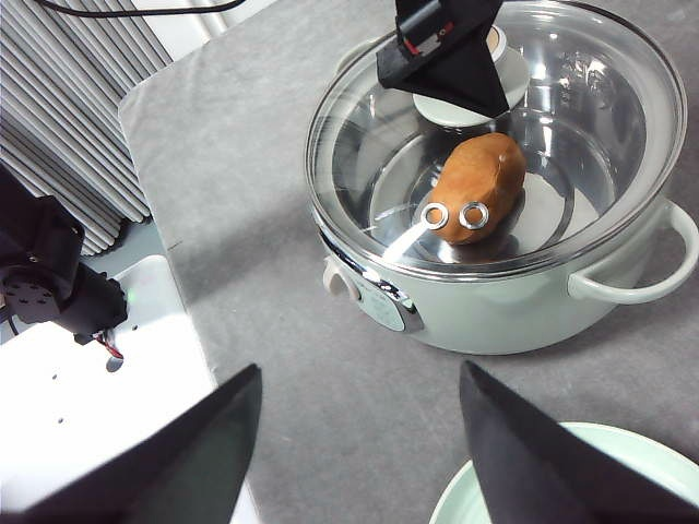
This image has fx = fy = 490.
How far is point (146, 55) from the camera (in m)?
1.194
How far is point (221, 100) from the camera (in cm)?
64.7
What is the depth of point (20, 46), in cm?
108.7
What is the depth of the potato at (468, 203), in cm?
36.1
